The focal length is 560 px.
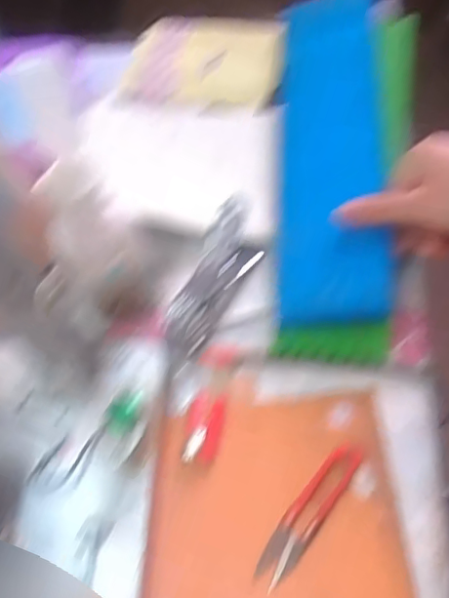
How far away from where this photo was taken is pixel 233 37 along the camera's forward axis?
0.590 m

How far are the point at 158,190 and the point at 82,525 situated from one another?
0.354 m

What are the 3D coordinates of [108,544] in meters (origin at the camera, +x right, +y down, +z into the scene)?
(-0.079, 0.168, 0.354)

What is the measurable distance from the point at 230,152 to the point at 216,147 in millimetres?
15

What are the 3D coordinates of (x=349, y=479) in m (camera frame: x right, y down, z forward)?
(0.083, 0.120, 0.361)

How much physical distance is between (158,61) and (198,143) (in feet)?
0.331

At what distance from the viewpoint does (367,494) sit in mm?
357

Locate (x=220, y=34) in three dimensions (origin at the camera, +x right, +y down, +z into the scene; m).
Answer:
(-0.007, -0.254, 0.597)

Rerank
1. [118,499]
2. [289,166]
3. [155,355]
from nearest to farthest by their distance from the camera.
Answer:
[118,499] < [155,355] < [289,166]

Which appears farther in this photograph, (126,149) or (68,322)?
(126,149)

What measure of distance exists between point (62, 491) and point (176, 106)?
1.238 feet

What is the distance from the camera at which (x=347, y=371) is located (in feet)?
1.329

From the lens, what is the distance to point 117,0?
5.050 ft

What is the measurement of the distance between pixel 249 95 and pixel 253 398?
30.4 cm

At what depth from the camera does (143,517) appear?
36.2 centimetres

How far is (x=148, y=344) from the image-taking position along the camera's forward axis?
0.413 meters

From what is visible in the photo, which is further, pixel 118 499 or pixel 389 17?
pixel 389 17

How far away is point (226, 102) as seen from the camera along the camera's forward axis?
0.563 metres

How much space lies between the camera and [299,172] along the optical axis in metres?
0.567

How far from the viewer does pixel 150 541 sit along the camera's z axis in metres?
0.347

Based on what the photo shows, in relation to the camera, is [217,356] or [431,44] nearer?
[217,356]

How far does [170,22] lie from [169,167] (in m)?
0.148

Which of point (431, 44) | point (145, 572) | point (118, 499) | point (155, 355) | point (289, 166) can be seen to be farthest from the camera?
point (431, 44)
